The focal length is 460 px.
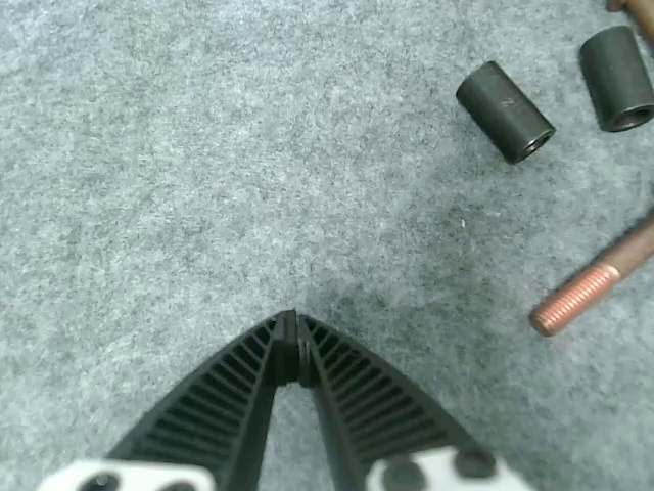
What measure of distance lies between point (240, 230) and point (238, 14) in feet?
0.310

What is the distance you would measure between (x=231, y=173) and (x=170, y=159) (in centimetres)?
2.4

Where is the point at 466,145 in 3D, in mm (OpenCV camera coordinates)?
(53, -38, 174)

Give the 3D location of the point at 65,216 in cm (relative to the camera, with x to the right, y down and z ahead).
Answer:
(-9.5, -1.1, 16.9)

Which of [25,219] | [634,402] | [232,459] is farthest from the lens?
[25,219]

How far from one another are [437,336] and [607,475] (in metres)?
0.065

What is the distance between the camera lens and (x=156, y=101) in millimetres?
182

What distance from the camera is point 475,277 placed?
160 millimetres

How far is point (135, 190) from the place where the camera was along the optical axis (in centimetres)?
17.1

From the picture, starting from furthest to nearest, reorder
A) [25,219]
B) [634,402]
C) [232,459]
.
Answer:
[25,219] > [634,402] > [232,459]

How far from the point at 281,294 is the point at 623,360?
0.115 meters

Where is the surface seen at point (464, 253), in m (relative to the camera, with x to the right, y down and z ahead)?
(0.049, 0.003, 0.162)

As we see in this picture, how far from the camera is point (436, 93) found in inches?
7.11

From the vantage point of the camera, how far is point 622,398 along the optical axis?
148mm

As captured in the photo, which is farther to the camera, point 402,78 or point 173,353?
point 402,78

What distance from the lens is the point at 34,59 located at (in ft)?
0.618

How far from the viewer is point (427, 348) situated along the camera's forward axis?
0.154m

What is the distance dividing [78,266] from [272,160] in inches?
3.10

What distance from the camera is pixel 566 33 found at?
0.188 m

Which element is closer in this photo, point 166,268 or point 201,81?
point 166,268

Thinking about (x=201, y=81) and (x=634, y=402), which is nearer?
(x=634, y=402)

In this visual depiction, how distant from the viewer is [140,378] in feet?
0.499

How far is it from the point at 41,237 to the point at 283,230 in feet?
0.286
